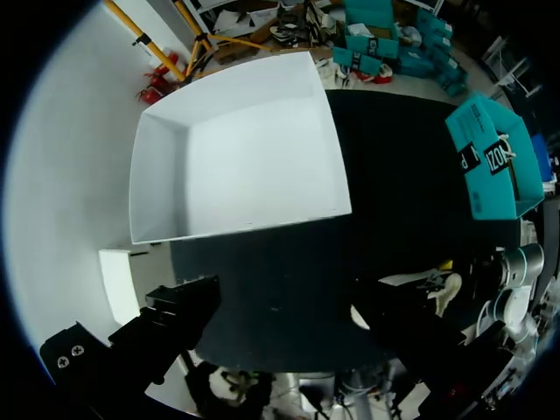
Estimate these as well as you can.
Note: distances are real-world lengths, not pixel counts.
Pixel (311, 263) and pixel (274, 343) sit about 21.5cm from each other.
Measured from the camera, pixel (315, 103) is 34.6cm away.
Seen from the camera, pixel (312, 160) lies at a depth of 35.8cm.
